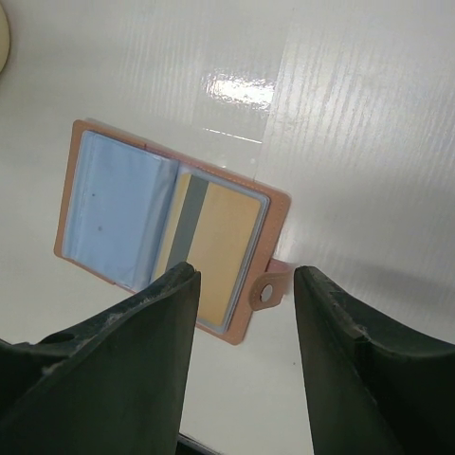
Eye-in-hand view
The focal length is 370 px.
<question>If the camera photo were rotated 180 degrees, which side of the light blue credit card @ <117, 213> would the gold credit card @ <226, 251> appear on: left or right?</question>
<answer>left</answer>
<question>Always grabbing the leftmost remaining item in view, which of the gold credit card @ <226, 251> or the light blue credit card @ <117, 213> gets picked second?</question>
<answer>the gold credit card</answer>
